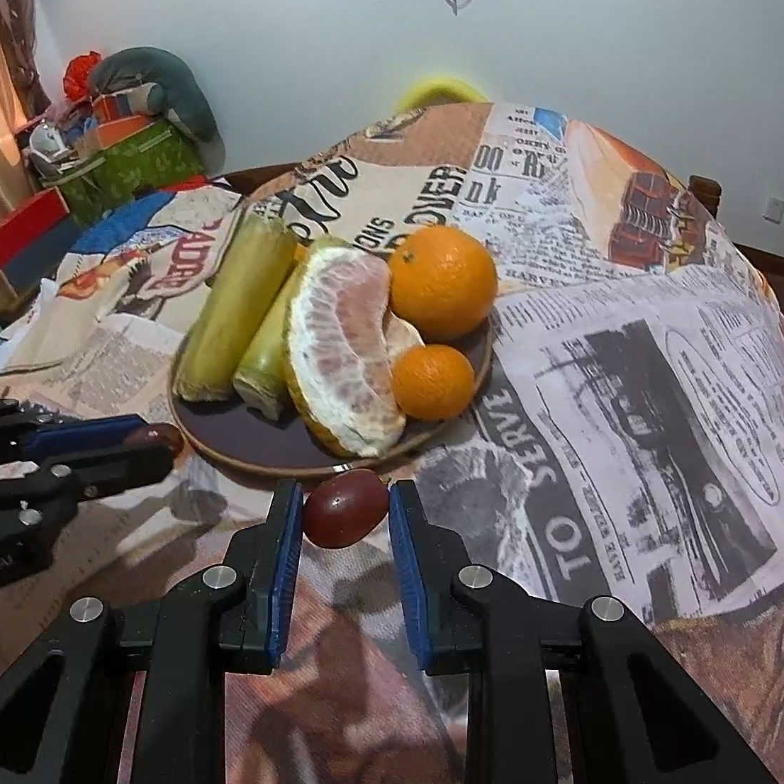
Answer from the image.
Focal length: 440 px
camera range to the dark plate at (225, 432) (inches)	9
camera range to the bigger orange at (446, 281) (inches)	8
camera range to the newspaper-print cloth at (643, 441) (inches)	7
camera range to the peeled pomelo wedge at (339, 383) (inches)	8
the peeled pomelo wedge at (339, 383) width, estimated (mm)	50
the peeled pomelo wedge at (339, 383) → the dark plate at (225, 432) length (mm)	75
